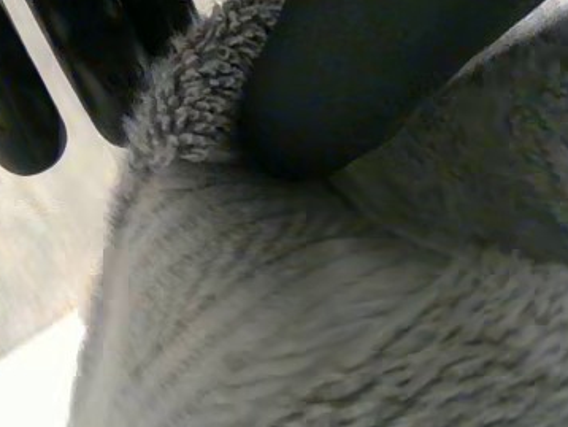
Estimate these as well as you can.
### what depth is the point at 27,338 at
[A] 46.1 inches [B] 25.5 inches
B

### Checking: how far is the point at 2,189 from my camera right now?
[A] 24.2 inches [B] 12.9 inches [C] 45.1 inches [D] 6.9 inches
A

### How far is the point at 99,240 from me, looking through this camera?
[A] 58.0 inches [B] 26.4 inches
B

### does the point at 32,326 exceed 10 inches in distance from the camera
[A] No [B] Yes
B

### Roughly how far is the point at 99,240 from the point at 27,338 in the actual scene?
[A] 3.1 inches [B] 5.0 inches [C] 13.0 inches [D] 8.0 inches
B

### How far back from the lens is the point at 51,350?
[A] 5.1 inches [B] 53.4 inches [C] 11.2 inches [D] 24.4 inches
D

